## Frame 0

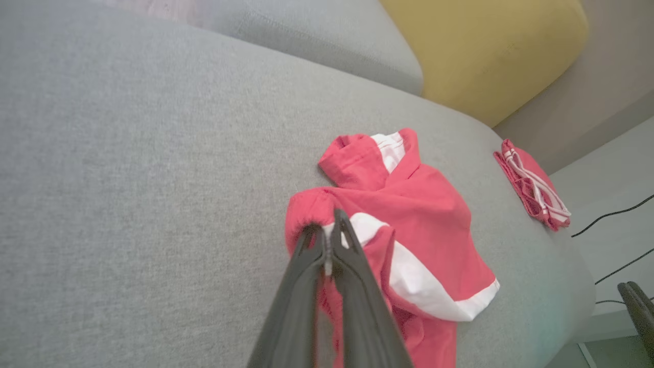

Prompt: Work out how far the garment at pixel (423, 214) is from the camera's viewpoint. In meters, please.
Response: around 0.206m

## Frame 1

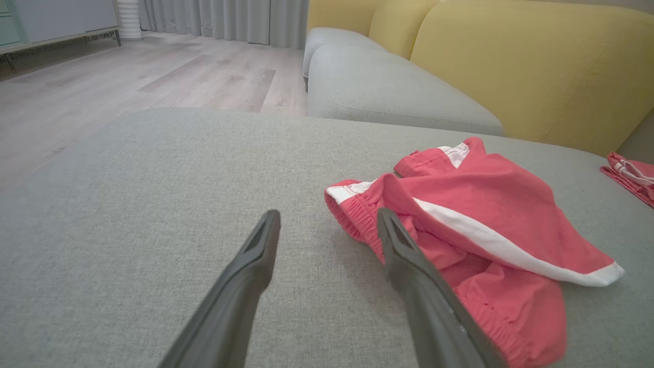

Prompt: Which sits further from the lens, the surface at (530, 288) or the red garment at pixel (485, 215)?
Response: the red garment at pixel (485, 215)

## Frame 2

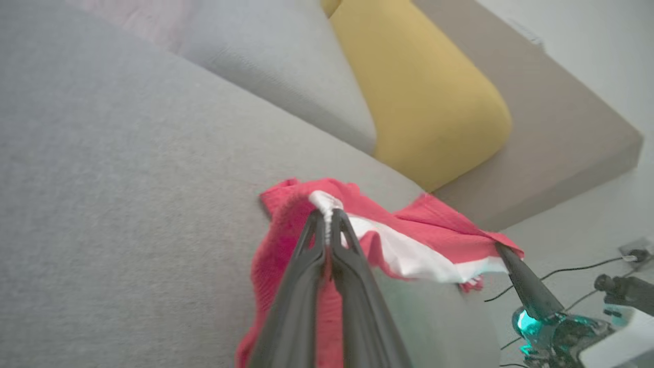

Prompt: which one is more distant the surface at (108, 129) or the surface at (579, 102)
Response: the surface at (579, 102)

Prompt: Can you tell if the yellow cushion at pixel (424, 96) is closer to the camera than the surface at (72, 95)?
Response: no

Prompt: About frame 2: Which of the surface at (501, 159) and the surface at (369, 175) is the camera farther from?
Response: the surface at (501, 159)

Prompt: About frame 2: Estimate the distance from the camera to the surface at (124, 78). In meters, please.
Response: around 0.239m

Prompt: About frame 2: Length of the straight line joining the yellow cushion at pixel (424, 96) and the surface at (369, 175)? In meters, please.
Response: around 0.481m

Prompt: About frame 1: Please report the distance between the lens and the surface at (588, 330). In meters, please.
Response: around 0.191m

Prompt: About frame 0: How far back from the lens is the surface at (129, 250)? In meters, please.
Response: around 0.145m

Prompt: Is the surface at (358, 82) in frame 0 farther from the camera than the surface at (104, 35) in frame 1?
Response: no

